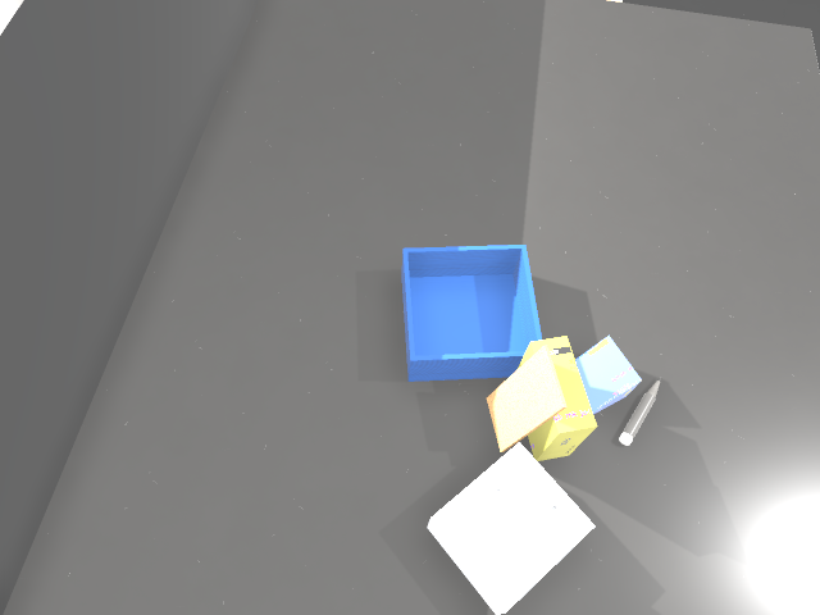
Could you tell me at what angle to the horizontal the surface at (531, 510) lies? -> 0°.
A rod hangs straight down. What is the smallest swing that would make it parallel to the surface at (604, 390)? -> 51°.
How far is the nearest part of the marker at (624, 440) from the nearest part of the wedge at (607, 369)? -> 0.016 meters.
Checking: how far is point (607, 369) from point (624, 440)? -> 0.080 meters.
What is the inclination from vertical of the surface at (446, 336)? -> 90°.
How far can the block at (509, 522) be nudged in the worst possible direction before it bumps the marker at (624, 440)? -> 0.108 meters.
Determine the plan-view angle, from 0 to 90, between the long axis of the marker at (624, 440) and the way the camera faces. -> 32°.
